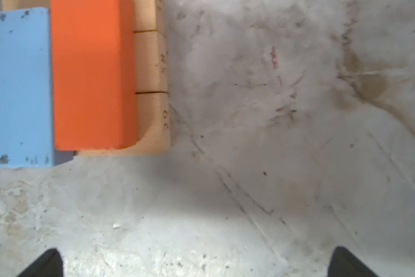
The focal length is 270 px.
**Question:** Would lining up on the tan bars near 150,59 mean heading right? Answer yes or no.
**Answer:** No

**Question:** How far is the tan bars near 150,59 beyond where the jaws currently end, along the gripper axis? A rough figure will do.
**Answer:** Something like 2 inches.

